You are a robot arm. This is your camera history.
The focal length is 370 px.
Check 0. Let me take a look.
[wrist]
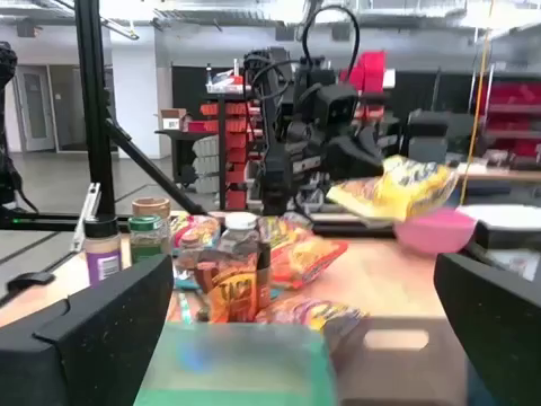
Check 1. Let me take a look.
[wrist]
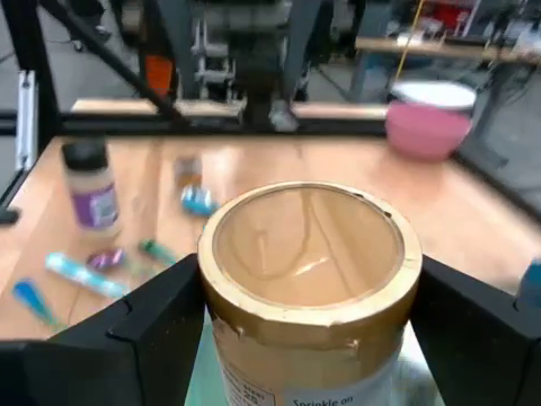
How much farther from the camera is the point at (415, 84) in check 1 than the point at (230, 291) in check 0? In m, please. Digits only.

1.69

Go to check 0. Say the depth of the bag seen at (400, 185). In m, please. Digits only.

0.38

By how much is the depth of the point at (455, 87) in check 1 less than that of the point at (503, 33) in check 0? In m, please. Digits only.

2.76

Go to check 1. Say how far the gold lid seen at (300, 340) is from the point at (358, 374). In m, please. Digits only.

0.02

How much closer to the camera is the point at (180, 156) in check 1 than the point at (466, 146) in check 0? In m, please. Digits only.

1.91

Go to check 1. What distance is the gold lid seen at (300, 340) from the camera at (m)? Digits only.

0.08

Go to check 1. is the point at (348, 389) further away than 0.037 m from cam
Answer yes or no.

yes

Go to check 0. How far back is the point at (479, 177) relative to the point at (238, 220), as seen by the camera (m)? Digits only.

1.65

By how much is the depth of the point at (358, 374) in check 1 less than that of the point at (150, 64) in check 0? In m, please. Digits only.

5.28

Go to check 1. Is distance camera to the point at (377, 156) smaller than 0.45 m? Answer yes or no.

no

